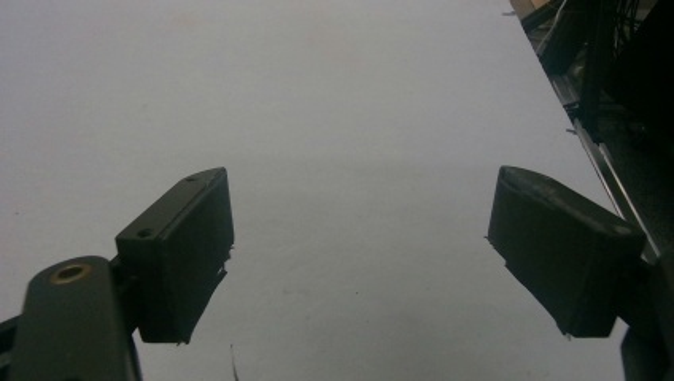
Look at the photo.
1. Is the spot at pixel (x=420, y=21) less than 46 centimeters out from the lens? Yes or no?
Yes.
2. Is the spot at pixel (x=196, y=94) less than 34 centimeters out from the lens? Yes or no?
Yes.
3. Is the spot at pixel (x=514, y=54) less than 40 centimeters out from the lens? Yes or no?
Yes.
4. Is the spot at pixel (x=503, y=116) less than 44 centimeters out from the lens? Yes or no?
Yes.
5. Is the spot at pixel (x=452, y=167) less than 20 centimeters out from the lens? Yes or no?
Yes.
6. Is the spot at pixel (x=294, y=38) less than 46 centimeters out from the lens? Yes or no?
Yes.
